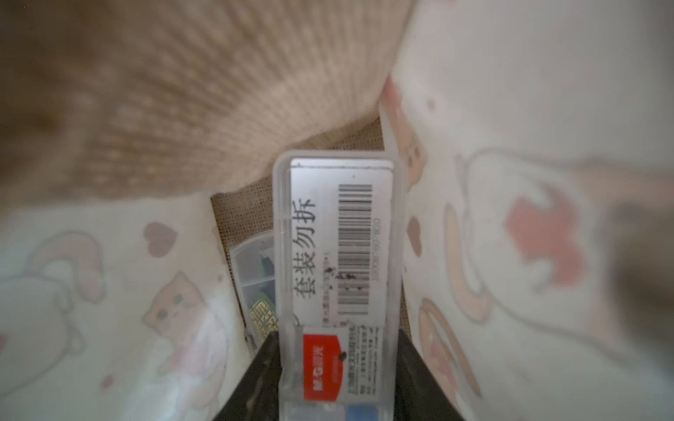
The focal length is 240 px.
Relative to the camera, the spot at pixel x=250, y=395 sits at a depth of 2.5 inches.
A string stretched from the spot at pixel x=411, y=365 to the spot at pixel x=251, y=381 would measure 1.9 inches.
The scene depth at the spot at pixel x=233, y=382 is 4.9 inches.
The spot at pixel x=401, y=367 has a depth from the camera of 3.0 inches.
As the crow flies, the spot at pixel x=401, y=367 to the spot at pixel x=391, y=392 is 0.3 inches.
Measured in 3D, the distance from the spot at pixel x=250, y=395 to the spot at pixel x=274, y=372 is 0.4 inches.
The range from the camera to the spot at pixel x=251, y=381 is 2.7 inches.
